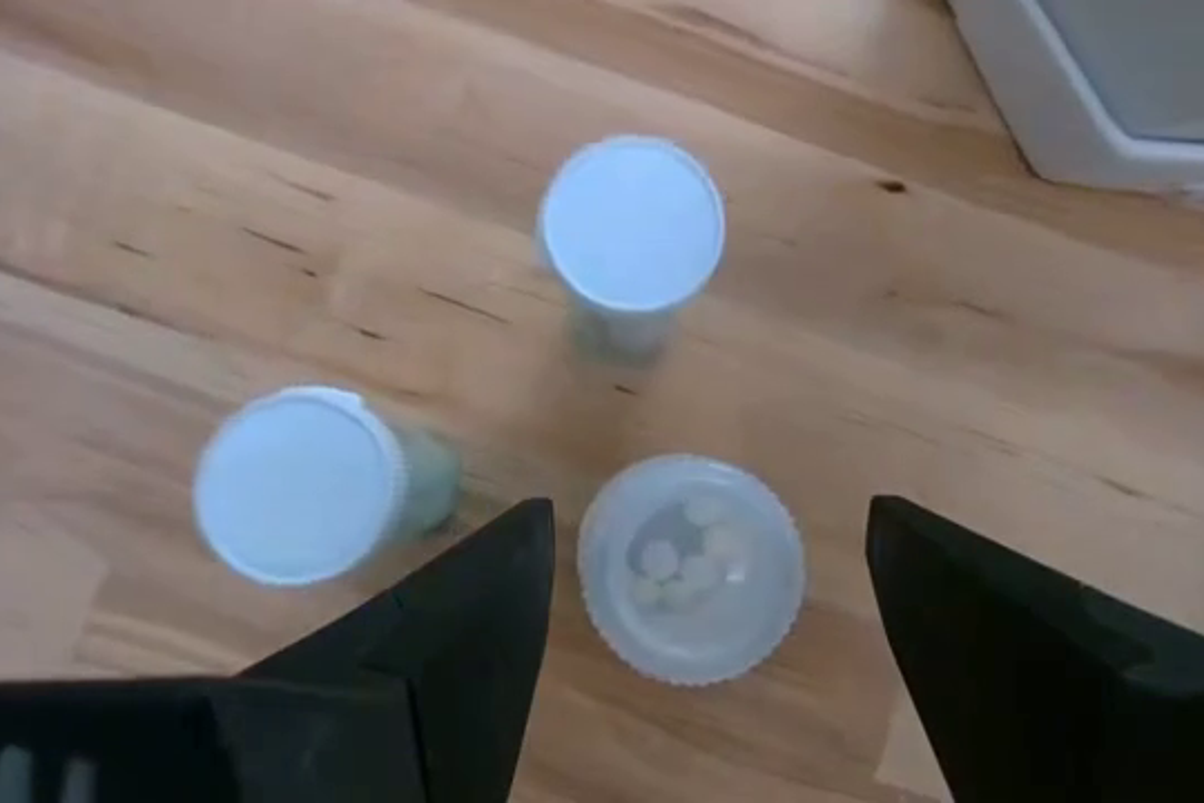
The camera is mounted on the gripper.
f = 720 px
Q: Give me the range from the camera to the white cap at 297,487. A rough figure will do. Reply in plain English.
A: The white cap at 297,487 sits about 9 cm away.
